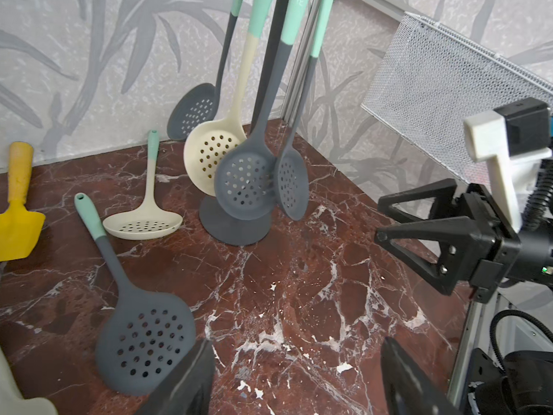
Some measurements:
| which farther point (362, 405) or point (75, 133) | Point (75, 133). |
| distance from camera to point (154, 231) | 0.397 meters. |
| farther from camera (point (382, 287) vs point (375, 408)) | Point (382, 287). |
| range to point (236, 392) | 0.315 meters. |
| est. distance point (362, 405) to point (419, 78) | 0.606 meters. |
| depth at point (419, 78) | 0.535 meters. |
